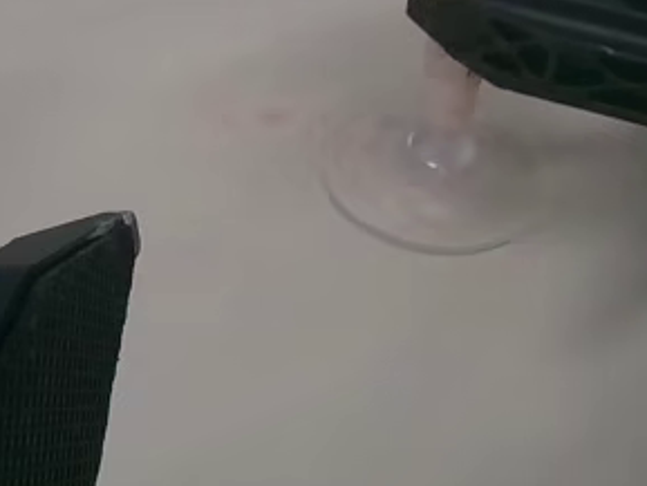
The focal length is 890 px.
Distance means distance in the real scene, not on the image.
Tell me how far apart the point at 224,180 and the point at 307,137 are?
0.03 meters

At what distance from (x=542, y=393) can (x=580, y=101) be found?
6.9 cm

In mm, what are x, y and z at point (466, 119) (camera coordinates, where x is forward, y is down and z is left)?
(249, -35, -41)

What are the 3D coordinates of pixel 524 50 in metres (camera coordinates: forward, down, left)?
(0.202, -0.045, -0.047)

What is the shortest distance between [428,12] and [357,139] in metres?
0.07

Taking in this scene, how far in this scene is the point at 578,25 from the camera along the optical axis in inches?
7.69

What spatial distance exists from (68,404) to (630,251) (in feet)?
0.61

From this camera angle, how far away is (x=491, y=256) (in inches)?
9.22

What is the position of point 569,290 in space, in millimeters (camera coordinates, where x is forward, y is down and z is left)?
(226, 12, -63)

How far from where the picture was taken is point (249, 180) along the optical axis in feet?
0.83

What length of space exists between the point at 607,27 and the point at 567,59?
0.037 feet

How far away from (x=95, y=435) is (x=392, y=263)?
14.9 centimetres

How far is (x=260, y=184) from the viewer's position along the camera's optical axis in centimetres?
25.2

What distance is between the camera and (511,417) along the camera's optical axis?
0.654 ft

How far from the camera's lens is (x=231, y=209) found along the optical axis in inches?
9.63

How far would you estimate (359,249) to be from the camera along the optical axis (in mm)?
235

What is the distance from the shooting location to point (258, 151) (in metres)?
0.26

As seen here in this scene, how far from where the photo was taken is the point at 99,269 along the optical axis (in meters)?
0.09
